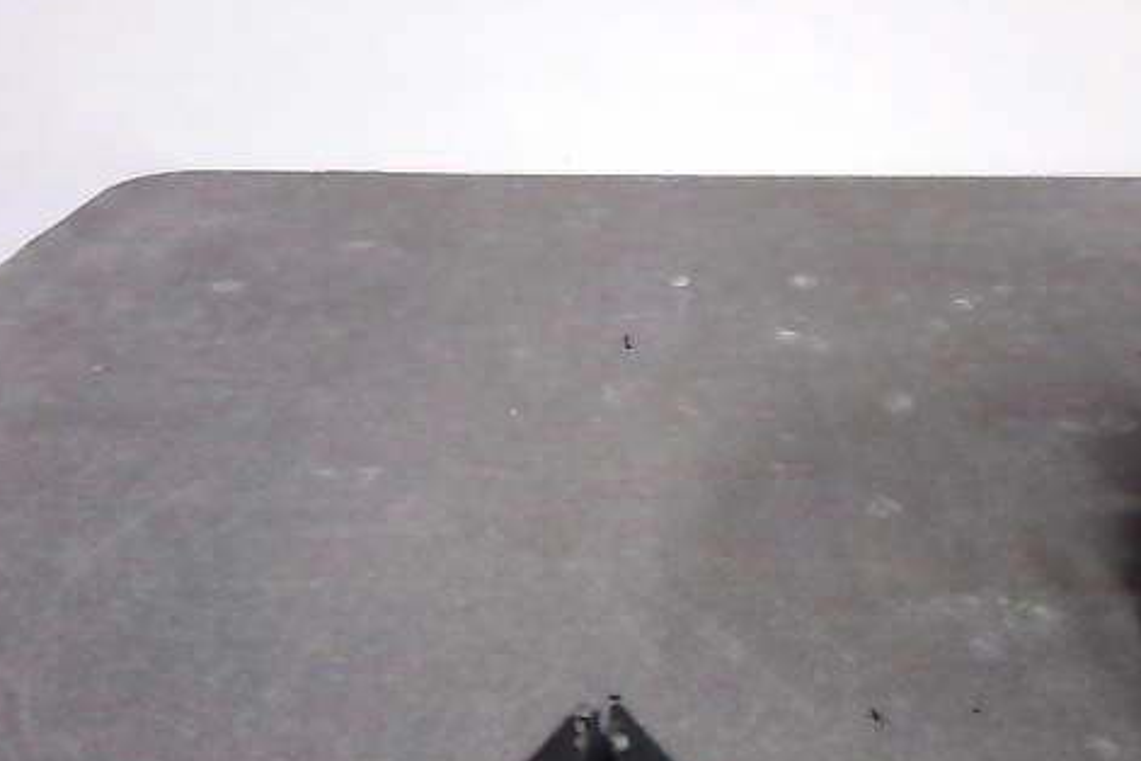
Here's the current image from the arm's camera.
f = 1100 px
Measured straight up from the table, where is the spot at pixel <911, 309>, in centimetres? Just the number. 0.0
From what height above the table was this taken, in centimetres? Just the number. 21.4
